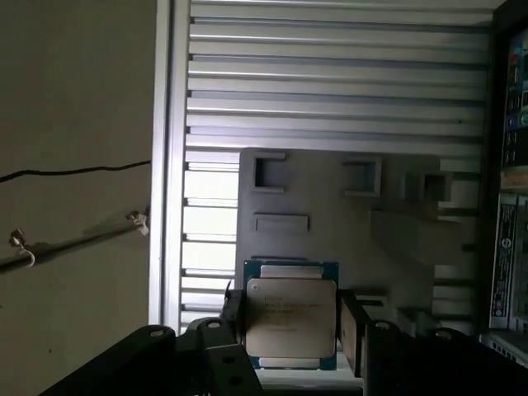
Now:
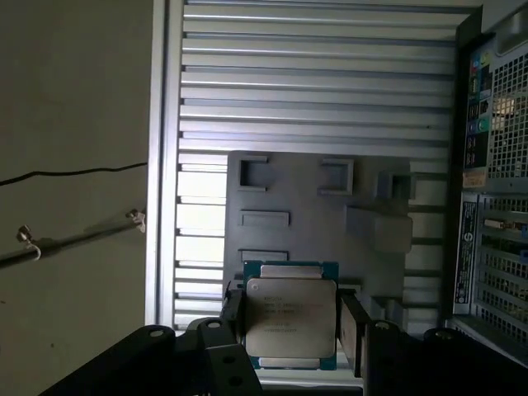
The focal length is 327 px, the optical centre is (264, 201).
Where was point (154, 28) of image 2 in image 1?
[159, 13]
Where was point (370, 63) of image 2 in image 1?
[396, 51]
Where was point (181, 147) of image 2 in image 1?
[187, 144]
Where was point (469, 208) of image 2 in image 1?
[507, 211]
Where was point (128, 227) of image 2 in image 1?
[129, 229]
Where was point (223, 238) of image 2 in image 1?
[234, 244]
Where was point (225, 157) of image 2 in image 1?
[237, 154]
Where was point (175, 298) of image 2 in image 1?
[181, 309]
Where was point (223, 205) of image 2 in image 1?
[234, 207]
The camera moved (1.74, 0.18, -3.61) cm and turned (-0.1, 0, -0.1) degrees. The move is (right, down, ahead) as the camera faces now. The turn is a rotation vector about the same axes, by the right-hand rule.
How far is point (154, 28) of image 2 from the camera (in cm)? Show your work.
Match in image 1: (159, 13)
Lens distortion: small
With the camera's turn undone = (159, 13) rotated by (0.1, 0, 0.1) degrees = (159, 12)
Shift in y = 12 - 28 = -16 px
Pixels from centre = 12 - 201 = -189 px
Depth = (focal length * move down - pixels from centre * move ahead) / shift = (327 * 0.18 - (-189) * (-3.61)) / (-16) = (58.86 - 682.29) / (-16) = -623.43 / (-16) = 39.0 cm
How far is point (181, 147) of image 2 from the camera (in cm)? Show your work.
Match in image 1: (187, 144)
Lens distortion: small
With the camera's turn undone = (187, 144) rotated by (0.1, 0, 0.1) degrees = (187, 143)
Shift in x = 187 - 181 = 6 px, too small to triangulate
Estimated depth ≈ 39.5 cm
